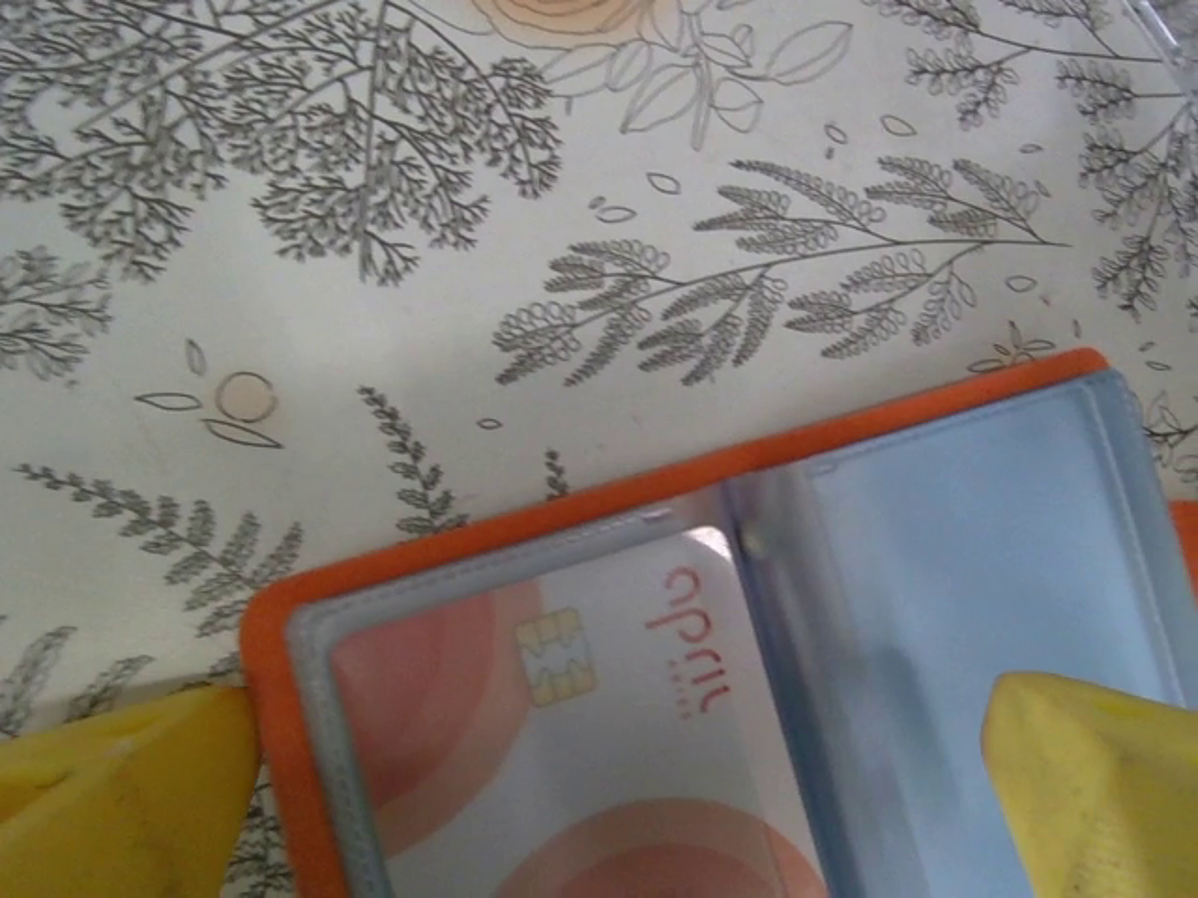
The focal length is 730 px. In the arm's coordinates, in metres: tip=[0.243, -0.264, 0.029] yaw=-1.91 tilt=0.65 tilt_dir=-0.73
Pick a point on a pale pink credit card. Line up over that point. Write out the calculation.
Pale pink credit card: at (599, 751)
Where the gripper would land: (596, 699)
Gap right in the picture ≈ 0.001 m
Gap up in the picture ≈ -0.007 m
Picture right, in the arm's axes = (cos(yaw), sin(yaw)) = (cos(-1.91), sin(-1.91)) = (-0.333, -0.943)
Picture up, in the arm's axes = (-sin(yaw), cos(yaw)) = (0.943, -0.333)
Move = gap right × picture right + gap up × picture up = 0.001 × (-0.333, -0.943) + (-0.007) × (0.943, -0.333) = (-0.007, 0.001) m
Target = tip + move = (0.243, -0.264) + (-0.007, 0.001) = (0.236, -0.263) m
Distance to move = √((-0.007)² + 0.001²) = 0.007 m
Lined up before the move (within 0.02 m)? 0.007 < 0.02, so yes
